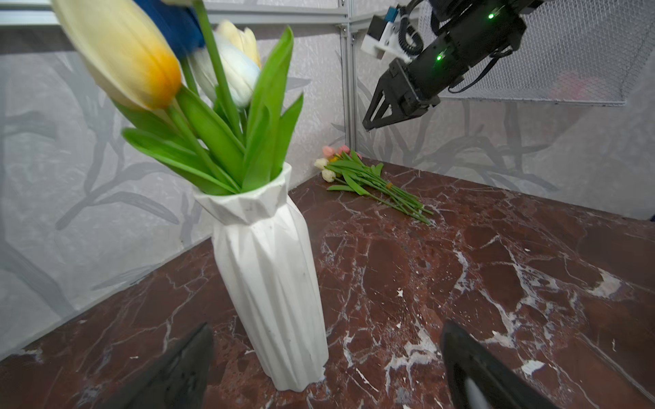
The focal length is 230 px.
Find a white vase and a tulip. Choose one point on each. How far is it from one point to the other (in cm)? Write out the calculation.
White vase: at (260, 236), depth ≈ 17.1 cm
Tulip: at (117, 39), depth ≈ 8.7 cm
Difference in the image plane ≈ 8.7 cm
Depth difference = 17.1 − 8.7 = 8.4 cm
Total distance = √(difference in the image plane² + depth difference²) = √(8.7² + 8.4²) = 12.1 cm
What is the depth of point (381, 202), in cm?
56.2
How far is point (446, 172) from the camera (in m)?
0.69
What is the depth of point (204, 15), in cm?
11.0
